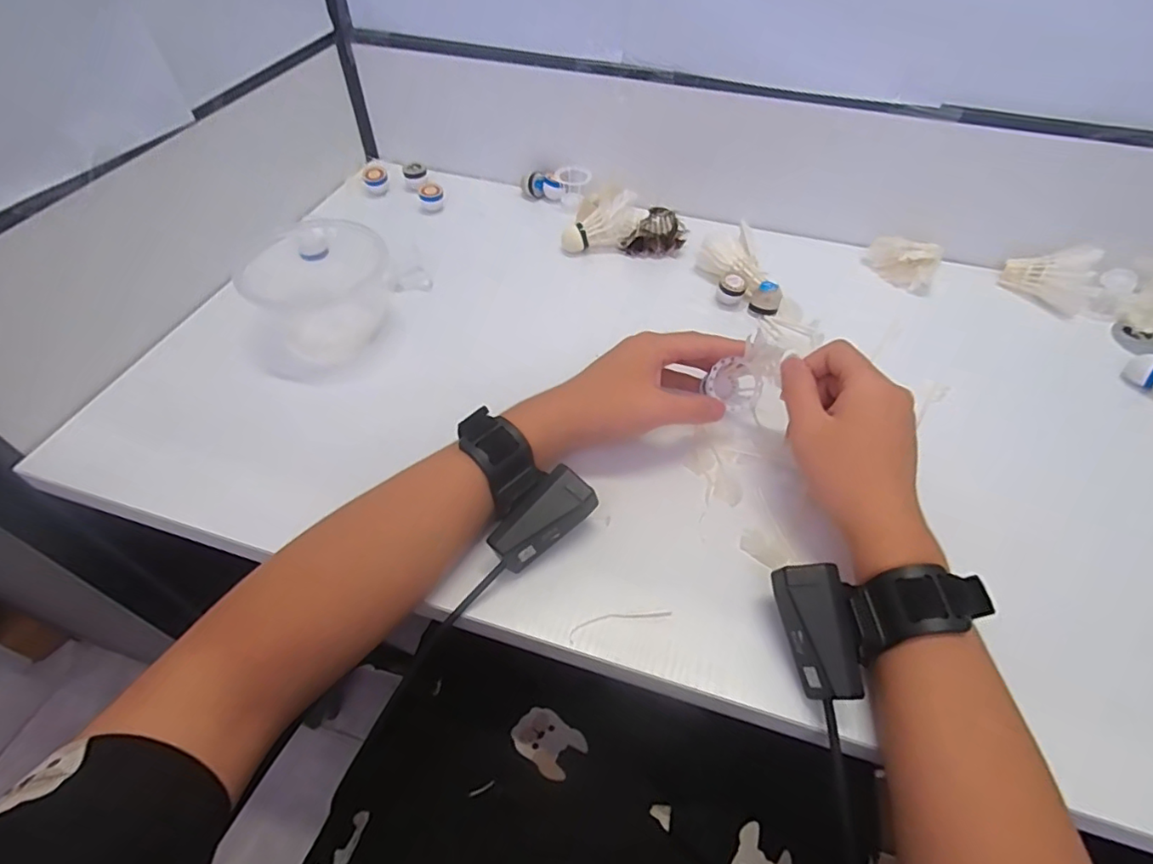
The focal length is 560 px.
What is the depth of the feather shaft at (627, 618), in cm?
34.5
